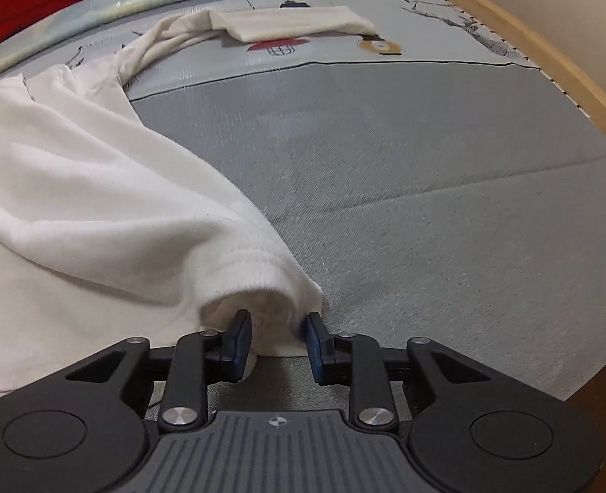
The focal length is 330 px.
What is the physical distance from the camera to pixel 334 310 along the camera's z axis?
185mm

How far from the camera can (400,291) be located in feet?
0.63

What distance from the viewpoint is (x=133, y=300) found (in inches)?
5.61

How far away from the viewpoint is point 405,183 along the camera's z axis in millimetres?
241

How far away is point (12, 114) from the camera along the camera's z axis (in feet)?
0.61

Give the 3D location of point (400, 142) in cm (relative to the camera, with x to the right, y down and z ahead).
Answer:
(8.4, -8.7, 26.6)

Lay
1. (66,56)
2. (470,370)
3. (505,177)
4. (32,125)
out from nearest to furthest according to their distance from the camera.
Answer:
(470,370), (32,125), (505,177), (66,56)

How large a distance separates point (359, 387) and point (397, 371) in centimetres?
2.3

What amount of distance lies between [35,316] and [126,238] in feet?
0.25

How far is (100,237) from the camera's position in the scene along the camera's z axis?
0.449 ft

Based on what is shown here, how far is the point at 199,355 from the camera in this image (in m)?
0.08

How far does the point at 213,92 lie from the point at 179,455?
32.3 centimetres

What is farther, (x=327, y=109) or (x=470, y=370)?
(x=327, y=109)

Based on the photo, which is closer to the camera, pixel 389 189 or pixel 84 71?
pixel 389 189

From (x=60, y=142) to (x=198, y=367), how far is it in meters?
0.20

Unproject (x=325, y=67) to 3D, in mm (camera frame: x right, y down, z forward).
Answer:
(27, -196, 332)

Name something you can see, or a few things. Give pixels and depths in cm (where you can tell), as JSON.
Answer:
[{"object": "patterned sheet", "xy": [327, 54], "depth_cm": 35.2}, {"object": "red folded cloth", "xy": [15, 1]}]

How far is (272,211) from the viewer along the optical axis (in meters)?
0.22
